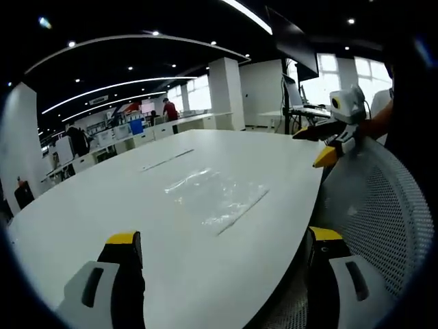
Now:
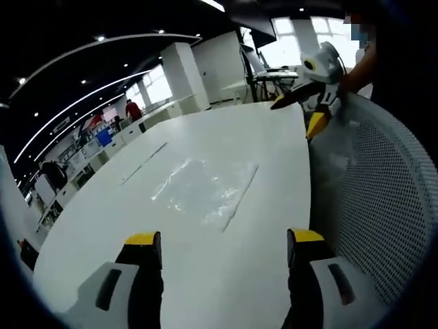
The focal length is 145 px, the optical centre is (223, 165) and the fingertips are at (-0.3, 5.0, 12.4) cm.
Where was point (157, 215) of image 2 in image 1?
[163, 207]
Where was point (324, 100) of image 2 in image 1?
[339, 137]
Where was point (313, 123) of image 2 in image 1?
[322, 154]
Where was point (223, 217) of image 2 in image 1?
[222, 224]
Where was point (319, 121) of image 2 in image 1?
[328, 154]
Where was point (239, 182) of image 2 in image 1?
[246, 199]
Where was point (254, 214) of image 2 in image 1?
[251, 228]
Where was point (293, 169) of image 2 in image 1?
[299, 201]
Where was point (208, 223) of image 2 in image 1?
[206, 226]
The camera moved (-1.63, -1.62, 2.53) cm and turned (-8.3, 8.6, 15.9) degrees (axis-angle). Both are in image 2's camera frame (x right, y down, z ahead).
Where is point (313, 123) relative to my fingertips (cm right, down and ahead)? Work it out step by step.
Same point in image 1: (322, 154)
Lens distortion: too large to triangulate
Estimated depth ≈ 18.4 cm
Right of the camera ≈ 13.7 cm
Down from the camera ≈ -6.4 cm
From the fingertips = (right, down, depth) - fingertips = (13.7, -6.4, 18.4) - (-0.3, 5.0, 12.4) = (14.0, -11.4, 6.0) cm
Between the fingers? no
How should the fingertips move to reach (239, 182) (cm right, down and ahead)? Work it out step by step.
Same point in image 1: (246, 199)
Lens distortion: too large to triangulate
Estimated depth ≈ 29.7 cm
Right of the camera = (x - centre x) · depth / focal length = (239 - 223) · 29.7 / 145 = 3.3 cm
Down from the camera = (y - centre y) · depth / focal length = (182 - 165) · 29.7 / 145 = 3.5 cm
From the fingertips = (right, down, depth) - fingertips = (3.3, 3.5, 29.7) - (-0.3, 5.0, 12.4) = (3.6, -1.5, 17.3) cm
Between the fingers? no
